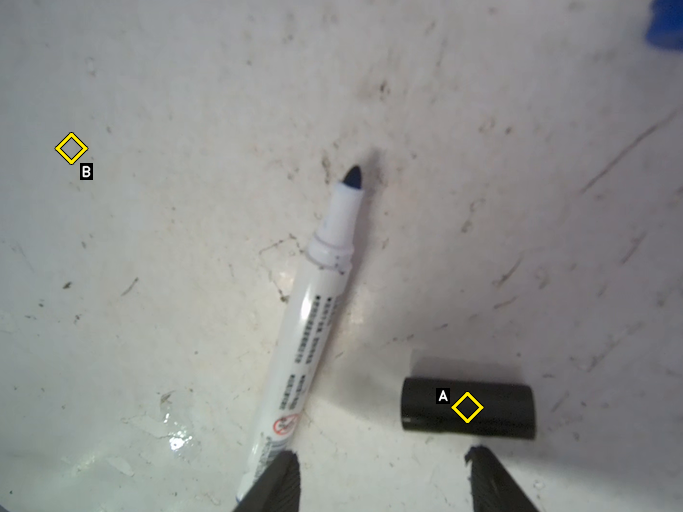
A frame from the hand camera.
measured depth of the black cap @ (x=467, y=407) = 8.8 cm
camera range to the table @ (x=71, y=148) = 10.6 cm
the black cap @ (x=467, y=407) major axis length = 3.5 cm
